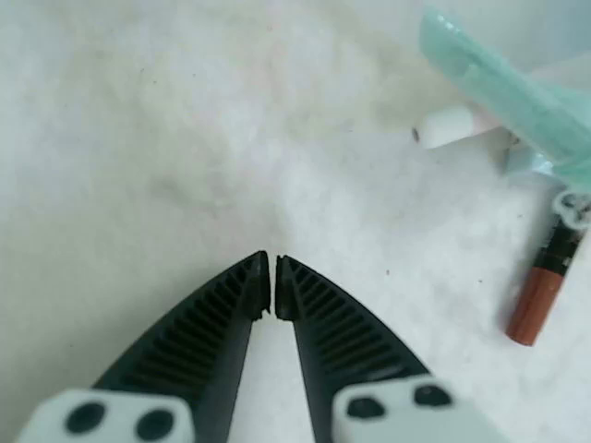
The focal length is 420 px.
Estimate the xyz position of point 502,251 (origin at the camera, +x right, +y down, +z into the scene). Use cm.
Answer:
(7.7, 1.1, 16.2)

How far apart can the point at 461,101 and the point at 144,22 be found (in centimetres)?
12.8

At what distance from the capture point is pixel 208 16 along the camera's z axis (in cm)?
16.6

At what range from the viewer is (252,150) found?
0.530 ft

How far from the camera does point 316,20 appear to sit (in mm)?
165

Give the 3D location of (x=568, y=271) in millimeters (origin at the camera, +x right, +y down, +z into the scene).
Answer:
(102, 19, 162)

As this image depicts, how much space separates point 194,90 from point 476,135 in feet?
0.37

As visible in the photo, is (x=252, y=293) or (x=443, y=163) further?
(x=443, y=163)

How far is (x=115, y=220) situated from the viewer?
15.6 centimetres

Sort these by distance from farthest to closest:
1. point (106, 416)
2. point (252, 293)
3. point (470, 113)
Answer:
point (470, 113)
point (252, 293)
point (106, 416)

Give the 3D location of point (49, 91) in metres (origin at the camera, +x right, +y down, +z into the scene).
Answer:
(-0.097, -0.049, 0.158)

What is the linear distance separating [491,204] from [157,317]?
0.445 feet

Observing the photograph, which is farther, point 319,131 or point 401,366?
point 319,131

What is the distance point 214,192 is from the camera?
0.522 ft

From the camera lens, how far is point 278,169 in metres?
0.16

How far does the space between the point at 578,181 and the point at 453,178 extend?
4.1 centimetres

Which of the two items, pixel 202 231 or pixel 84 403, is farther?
pixel 202 231

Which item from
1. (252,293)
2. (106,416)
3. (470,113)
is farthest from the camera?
(470,113)

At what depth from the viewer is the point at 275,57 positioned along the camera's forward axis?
0.542 ft

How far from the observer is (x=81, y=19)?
6.37 inches

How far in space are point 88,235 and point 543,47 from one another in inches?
7.66

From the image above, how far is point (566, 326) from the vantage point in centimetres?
16.1

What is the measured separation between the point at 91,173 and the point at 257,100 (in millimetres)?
68
